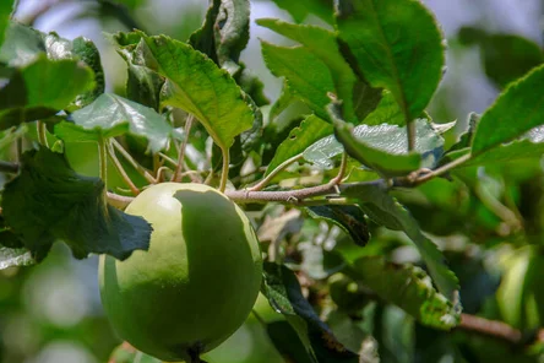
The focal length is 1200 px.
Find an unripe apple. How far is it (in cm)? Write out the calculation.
Location: (183, 274)
Opposite edges: (153, 355), (215, 190)
Apparent size = √((215 − 153)² + (355 − 190)²) = 176 px
True size ≈ 5.7 cm
Depth = focal length × true size ÷ apparent size = 1200 × 5.7 ÷ 176 = 38.9 cm
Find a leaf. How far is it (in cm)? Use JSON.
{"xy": [314, 352], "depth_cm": 45.1}
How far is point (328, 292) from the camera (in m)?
0.526
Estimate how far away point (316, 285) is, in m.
0.532
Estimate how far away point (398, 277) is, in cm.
47.6
